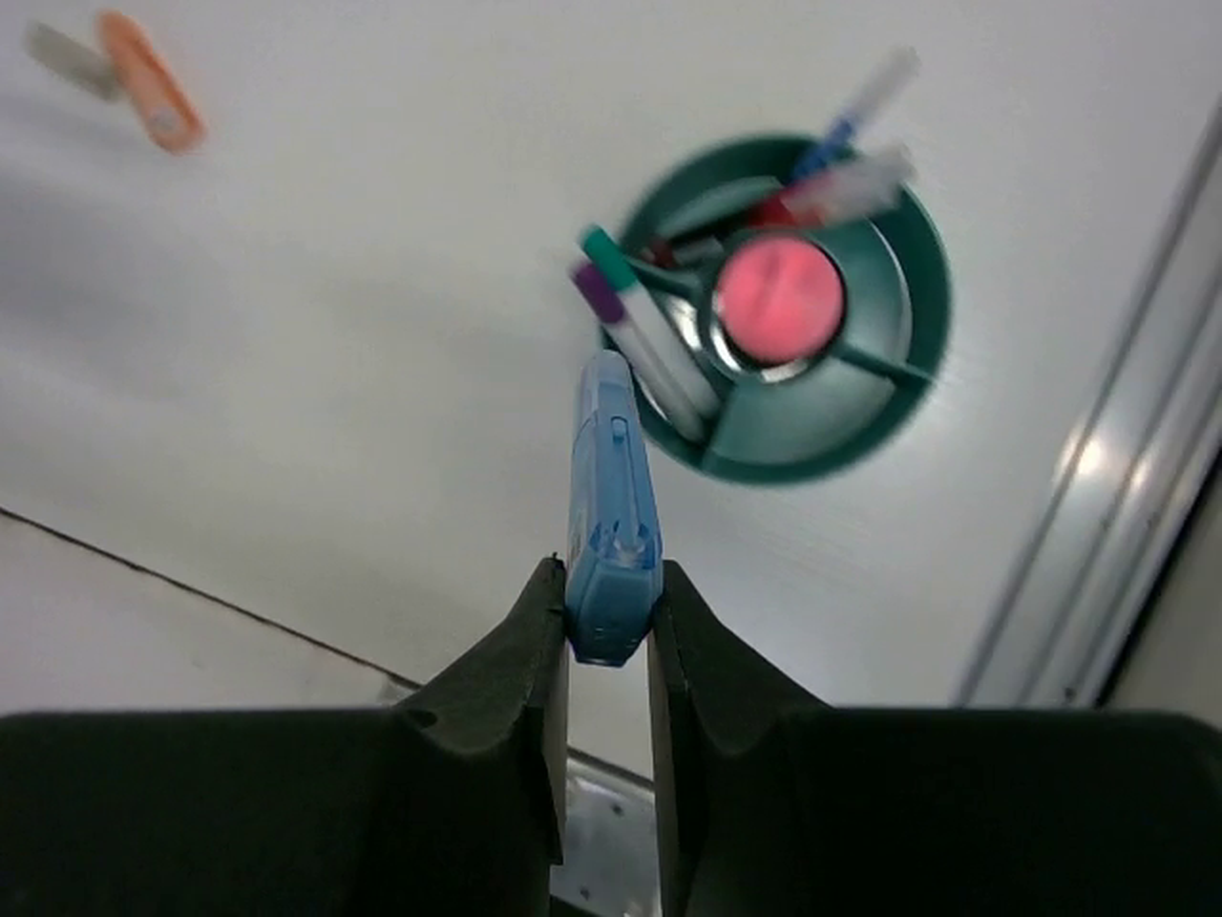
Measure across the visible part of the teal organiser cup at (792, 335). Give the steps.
Actual span ~ 14.7 cm
Edges: (770, 137), (809, 481)
Apparent span = sqrt((809 - 770)**2 + (481 - 137)**2) = 346 px
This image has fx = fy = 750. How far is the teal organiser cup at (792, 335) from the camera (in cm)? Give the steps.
Distance from the camera = focal length * actual span / apparent span = 750 * 14.7 / 346 = 31.9 cm
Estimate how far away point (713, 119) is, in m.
0.401
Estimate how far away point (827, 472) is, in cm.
32.4
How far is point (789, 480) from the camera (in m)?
0.326
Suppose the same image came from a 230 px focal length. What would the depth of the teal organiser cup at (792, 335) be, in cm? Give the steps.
Distance from the camera = focal length * actual span / apparent span = 230 * 14.7 / 346 = 9.8 cm
